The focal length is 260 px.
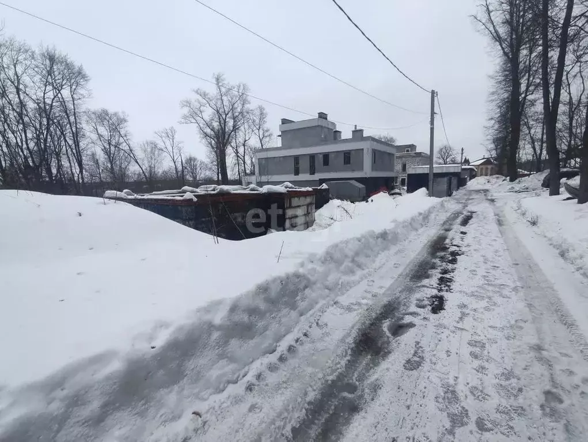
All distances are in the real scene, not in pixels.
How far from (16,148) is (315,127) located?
99.7ft

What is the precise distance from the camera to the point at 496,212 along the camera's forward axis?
40.0 ft

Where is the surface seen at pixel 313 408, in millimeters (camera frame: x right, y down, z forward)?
(160, 1580, 2225)

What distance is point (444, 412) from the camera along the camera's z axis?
83.7 inches

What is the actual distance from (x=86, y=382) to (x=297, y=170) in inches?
1312

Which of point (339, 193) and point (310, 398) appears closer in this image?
point (310, 398)

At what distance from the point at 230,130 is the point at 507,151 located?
3756cm

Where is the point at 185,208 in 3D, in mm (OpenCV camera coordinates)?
(-3071, -357, 7438)

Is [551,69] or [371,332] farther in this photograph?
[551,69]

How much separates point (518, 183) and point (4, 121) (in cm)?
4778

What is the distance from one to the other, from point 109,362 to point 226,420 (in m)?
1.00

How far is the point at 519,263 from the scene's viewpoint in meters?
5.20

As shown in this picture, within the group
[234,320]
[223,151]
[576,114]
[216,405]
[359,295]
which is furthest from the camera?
[223,151]

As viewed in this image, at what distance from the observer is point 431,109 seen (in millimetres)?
16734

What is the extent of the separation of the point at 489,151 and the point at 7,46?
64.7 meters

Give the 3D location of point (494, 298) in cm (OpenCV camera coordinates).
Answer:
(293, 113, 385)

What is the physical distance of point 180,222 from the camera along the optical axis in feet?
25.0

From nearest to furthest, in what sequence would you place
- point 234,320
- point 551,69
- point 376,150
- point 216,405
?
point 216,405
point 234,320
point 551,69
point 376,150

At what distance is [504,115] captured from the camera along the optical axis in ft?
92.2

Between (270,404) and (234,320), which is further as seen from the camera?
(234,320)

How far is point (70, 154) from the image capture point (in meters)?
31.5

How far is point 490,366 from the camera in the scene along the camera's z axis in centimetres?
256

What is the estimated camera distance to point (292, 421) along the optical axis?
2.12 metres
